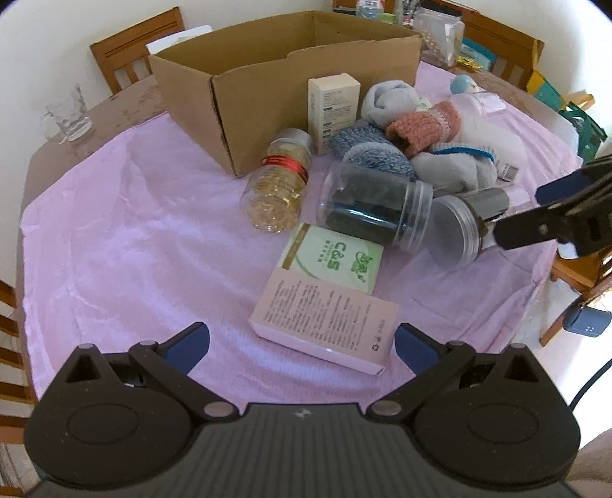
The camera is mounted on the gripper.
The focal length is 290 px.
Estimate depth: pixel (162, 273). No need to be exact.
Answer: 0.21 metres
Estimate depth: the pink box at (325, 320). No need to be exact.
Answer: 0.15 metres
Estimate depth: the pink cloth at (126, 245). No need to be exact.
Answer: 0.22 metres
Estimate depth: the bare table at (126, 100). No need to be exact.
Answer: 0.45 metres
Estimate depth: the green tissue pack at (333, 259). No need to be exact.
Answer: 0.19 metres
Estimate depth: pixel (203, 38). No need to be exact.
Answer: 0.30 metres
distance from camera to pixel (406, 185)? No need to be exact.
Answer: 0.18 metres
